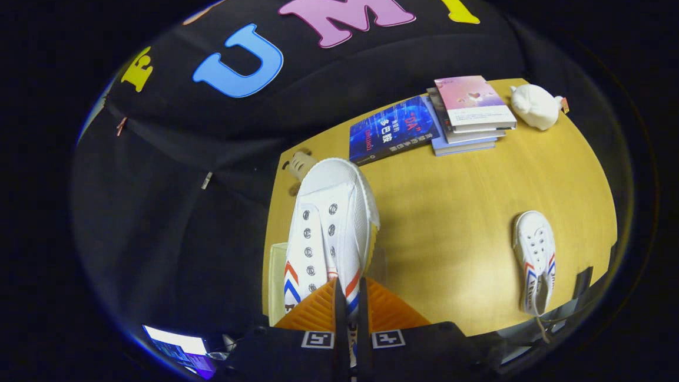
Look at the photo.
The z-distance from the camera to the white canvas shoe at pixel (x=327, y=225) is 0.15 metres.
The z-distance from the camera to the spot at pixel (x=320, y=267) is 0.14 metres.
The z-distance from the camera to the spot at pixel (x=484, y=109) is 0.31 metres.
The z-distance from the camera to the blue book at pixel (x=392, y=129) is 0.49 metres.
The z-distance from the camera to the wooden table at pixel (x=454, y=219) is 0.35 metres.
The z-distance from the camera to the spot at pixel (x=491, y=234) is 0.28 metres.
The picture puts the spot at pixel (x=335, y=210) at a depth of 0.15 metres.
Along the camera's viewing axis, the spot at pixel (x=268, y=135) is 0.85 metres out.
